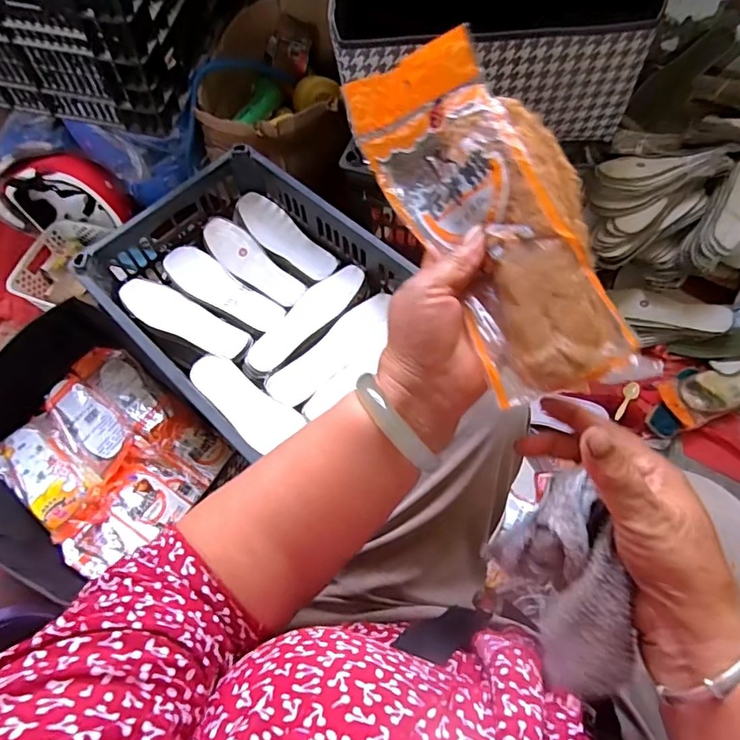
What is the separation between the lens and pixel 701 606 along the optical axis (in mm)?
247

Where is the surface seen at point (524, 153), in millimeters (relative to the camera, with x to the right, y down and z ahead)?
(89, -125, 295)

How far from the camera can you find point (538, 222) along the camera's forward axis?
29.4 centimetres

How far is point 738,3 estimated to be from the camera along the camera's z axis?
3.144ft

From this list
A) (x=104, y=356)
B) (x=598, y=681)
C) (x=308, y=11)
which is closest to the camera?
(x=598, y=681)

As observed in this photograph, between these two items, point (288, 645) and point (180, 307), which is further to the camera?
point (180, 307)

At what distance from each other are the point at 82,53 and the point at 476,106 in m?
0.731

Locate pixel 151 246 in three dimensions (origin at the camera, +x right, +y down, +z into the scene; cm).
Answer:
(-35.6, -20.1, 83.1)

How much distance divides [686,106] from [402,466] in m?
1.116

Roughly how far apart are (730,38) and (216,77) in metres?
1.005

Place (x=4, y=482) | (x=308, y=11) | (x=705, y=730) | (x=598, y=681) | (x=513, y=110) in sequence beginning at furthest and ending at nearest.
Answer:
(x=308, y=11) > (x=4, y=482) > (x=513, y=110) > (x=598, y=681) > (x=705, y=730)

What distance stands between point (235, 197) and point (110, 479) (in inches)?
20.67

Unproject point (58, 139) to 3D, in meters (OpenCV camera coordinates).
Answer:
(-0.602, -0.446, 0.987)

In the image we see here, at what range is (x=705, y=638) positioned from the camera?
24.8cm

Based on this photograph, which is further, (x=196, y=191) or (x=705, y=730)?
(x=196, y=191)

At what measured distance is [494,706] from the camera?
244 millimetres

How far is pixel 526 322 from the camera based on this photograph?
292 mm

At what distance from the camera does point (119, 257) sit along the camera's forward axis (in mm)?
813

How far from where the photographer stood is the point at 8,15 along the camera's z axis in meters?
0.717

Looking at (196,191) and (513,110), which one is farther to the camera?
(196,191)

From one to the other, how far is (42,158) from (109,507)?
679 mm

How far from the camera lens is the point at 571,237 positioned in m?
0.287

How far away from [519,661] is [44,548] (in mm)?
799
